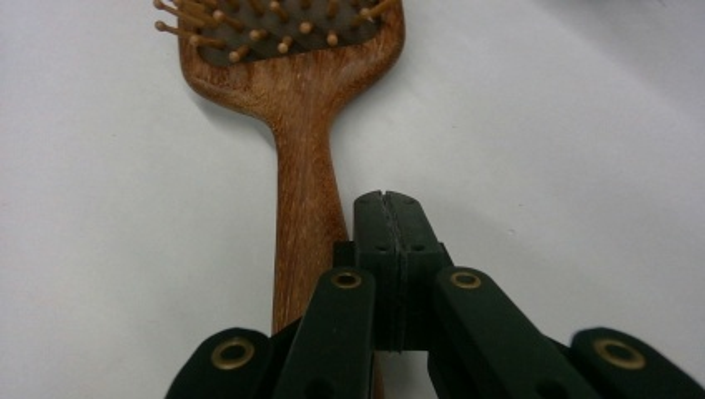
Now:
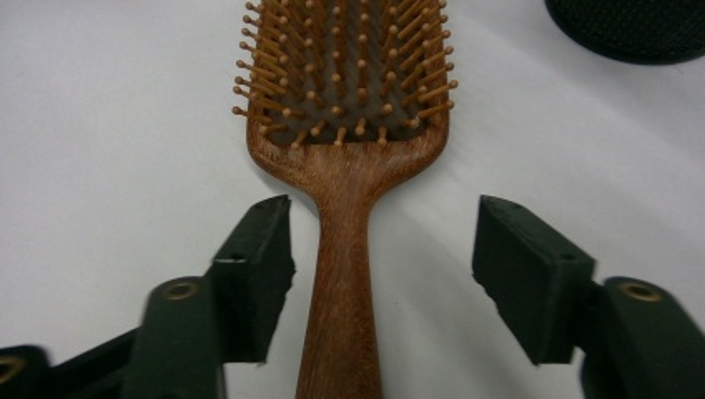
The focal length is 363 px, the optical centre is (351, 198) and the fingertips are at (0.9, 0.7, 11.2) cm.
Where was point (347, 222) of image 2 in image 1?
[305, 137]
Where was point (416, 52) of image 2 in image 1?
out of view
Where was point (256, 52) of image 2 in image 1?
out of view
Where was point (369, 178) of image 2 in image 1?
[325, 88]
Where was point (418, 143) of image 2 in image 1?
[373, 46]
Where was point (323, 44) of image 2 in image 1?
out of view
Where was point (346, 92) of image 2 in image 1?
out of view
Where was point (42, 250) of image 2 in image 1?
out of view
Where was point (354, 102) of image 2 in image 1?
[297, 2]
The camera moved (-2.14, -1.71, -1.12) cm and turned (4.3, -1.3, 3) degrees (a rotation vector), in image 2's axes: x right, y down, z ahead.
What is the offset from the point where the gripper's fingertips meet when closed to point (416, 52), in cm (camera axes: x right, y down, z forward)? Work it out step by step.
Same point in image 1: out of view, so can't triangulate
Depth by eye ≈ 13.0 cm
Right of the camera = (x − centre x) × depth / focal length = (416 − 351) × 13.0 / 363 = 2.3 cm
Down from the camera = (y − centre y) × depth / focal length = (52 − 198) × 13.0 / 363 = -5.2 cm
From the fingertips = (right, down, depth) − fingertips = (2.3, -5.2, 13.0) − (0.9, 0.7, 11.2) = (1.4, -5.9, 1.8) cm
Would the fingertips close on that exact spot? no
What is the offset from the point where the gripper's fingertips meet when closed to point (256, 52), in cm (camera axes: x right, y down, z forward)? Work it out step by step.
Same point in image 1: out of view, so can't triangulate
Depth by eye ≈ 13.9 cm
Right of the camera = (x − centre x) × depth / focal length = (256 − 351) × 13.9 / 363 = -3.6 cm
Down from the camera = (y − centre y) × depth / focal length = (52 − 198) × 13.9 / 363 = -5.6 cm
From the fingertips = (right, down, depth) − fingertips = (-3.6, -5.6, 13.9) − (0.9, 0.7, 11.2) = (-4.5, -6.3, 2.7) cm
Would the fingertips close on that exact spot? no
